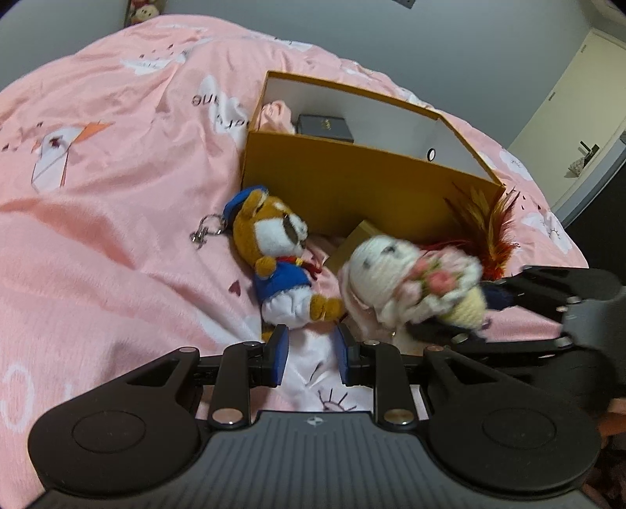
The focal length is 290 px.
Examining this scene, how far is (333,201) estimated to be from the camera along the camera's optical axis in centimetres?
29.9

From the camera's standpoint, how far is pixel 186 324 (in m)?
0.162

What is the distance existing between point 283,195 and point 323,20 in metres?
1.984

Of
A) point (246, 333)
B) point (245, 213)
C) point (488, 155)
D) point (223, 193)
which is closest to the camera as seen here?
point (246, 333)

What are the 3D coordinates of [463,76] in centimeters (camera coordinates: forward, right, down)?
(173.5, 117.3, -145.5)

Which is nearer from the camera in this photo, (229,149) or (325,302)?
(325,302)

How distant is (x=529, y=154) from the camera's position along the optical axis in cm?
193.8

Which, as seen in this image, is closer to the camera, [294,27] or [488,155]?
[488,155]

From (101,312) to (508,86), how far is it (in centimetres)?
279.8

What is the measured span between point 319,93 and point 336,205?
217 millimetres

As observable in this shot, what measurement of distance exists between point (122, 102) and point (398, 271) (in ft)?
1.347

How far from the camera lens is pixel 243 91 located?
402 millimetres

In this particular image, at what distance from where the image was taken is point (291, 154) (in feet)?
0.827

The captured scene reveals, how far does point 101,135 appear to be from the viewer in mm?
248

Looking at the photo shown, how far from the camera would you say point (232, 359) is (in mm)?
91

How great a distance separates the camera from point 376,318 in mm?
218

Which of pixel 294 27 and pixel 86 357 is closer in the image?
pixel 86 357

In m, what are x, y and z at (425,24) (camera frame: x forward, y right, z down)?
(1.445, 0.790, -1.688)

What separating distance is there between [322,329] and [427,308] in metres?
0.104

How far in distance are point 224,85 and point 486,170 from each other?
40.9 cm

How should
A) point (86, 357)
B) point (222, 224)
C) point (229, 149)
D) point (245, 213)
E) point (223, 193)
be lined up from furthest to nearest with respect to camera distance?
point (229, 149) → point (223, 193) → point (222, 224) → point (245, 213) → point (86, 357)

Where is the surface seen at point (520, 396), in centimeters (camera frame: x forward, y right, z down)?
(5.4, 5.2, 3.4)

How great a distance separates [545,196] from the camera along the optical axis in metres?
1.776
